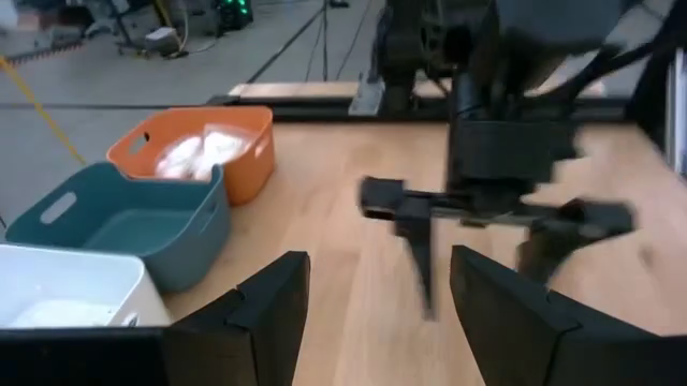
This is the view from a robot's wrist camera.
- How far is the point at (x=83, y=303) from where the picture was taken, in inches?
- 14.2 in
- Less than 7.8 in between the lens and the point at (x=558, y=194)? Answer yes or no.
- no
- Quick one: depth of the point at (x=128, y=310), in inches?
- 10.8 in
